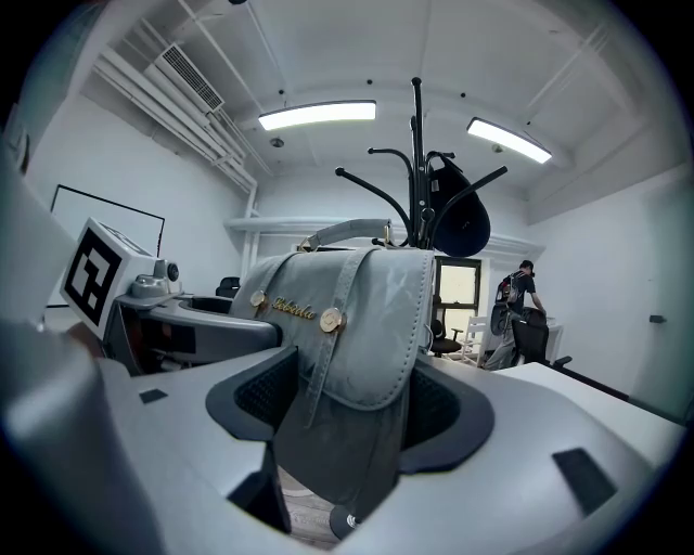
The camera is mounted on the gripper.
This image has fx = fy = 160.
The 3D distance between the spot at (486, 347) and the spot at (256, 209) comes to 458 centimetres.
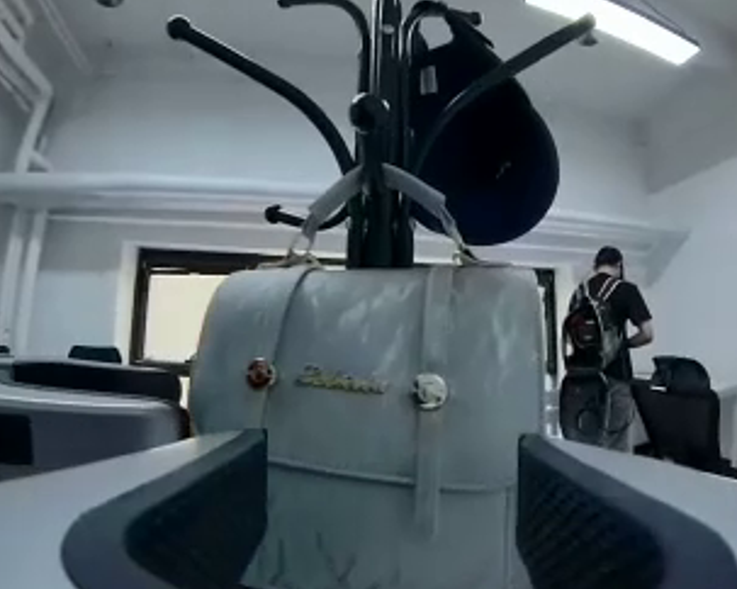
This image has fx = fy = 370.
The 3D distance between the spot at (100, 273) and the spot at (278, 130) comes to 162 centimetres.
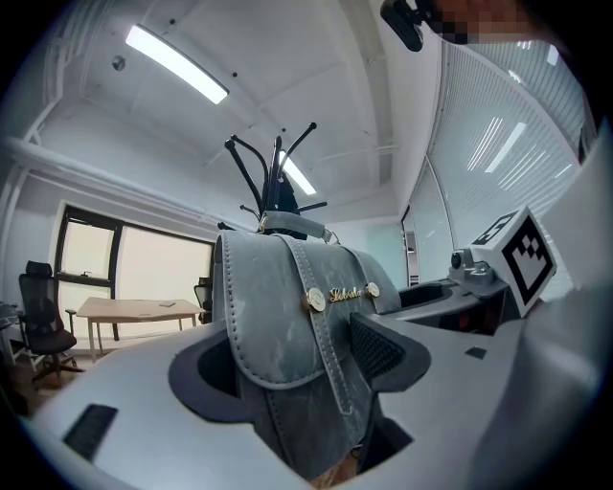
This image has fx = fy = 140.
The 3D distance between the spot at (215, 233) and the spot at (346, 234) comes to 264 centimetres.
